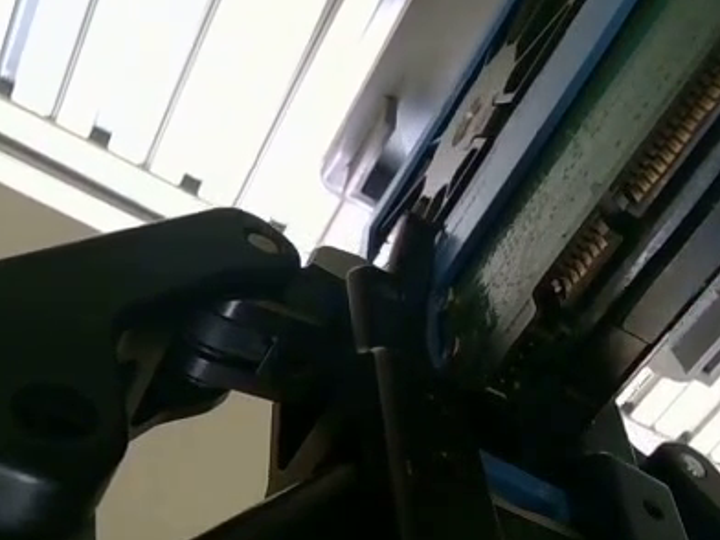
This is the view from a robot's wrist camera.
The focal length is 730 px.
Along the viewing direction, how far away is the surface at (454, 390), in centimetres? Leave out the unit.

9.9

I'm trying to figure out if the surface at (559, 248) or the surface at (333, 76) is closer to the camera. Which?

surface at (559, 248)

what depth is the surface at (430, 79) at
In centimetres, please. Leave out the unit.

28.3

Which of these is closer to the viewer: the surface at (469, 309) or the surface at (87, 370)?

surface at (87, 370)

In the actual world, the surface at (454, 390) is how far from the surface at (333, 76), in centimetres? Leave out the unit.

22.0

Give me the range from the camera to the surface at (61, 19). In centimetres, please. Leave out the unit.

29.9

